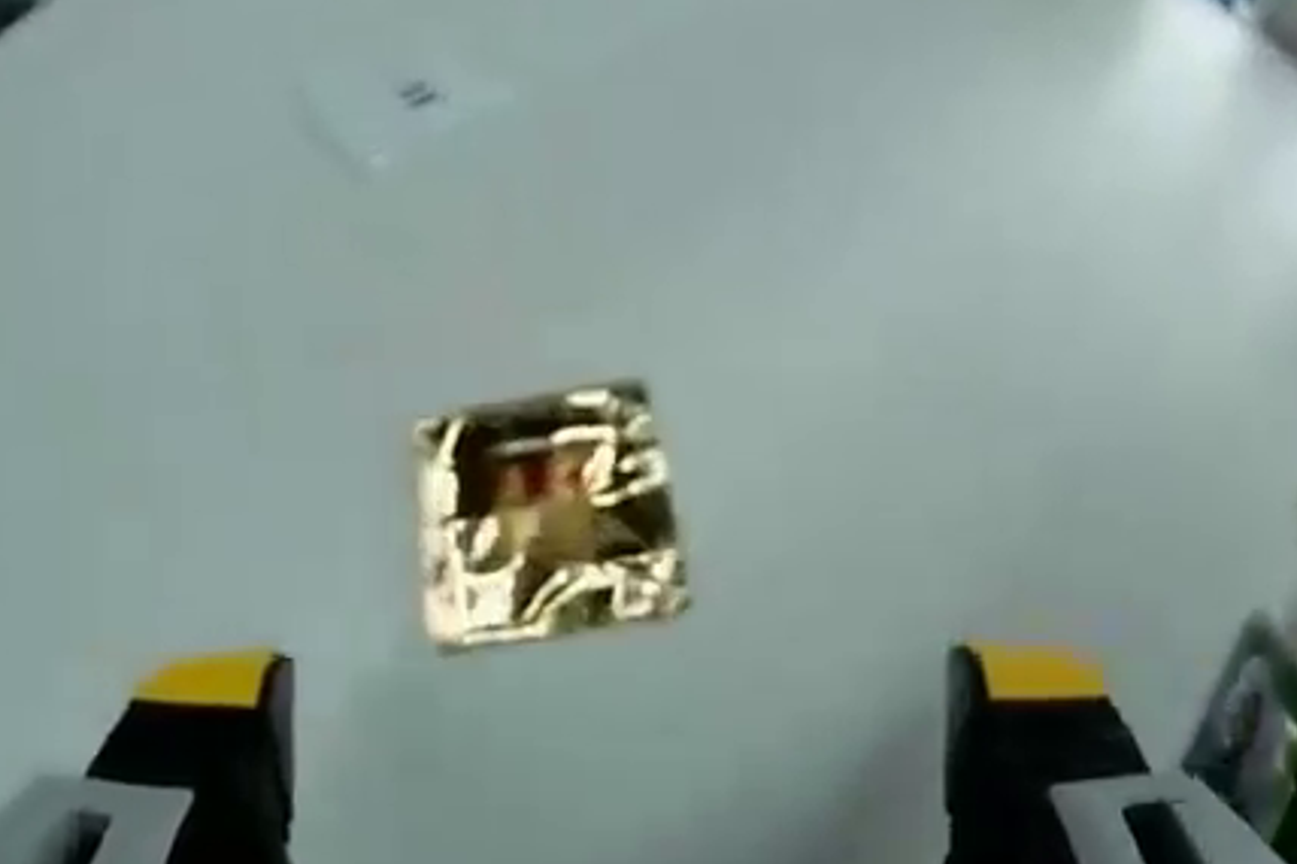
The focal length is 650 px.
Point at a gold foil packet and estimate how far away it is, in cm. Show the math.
Pixel: (543, 489)
Edges: (424, 536), (669, 495)
Span in pixels = sqrt((669 - 424)^2 + (536 - 495)^2) = 248 px
True span: about 6.3 cm
Depth = focal length * true span / span in pixels = 650 * 6.3 / 248 = 16.5 cm
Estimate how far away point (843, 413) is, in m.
0.171
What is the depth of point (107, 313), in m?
0.194
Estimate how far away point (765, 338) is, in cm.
18.3
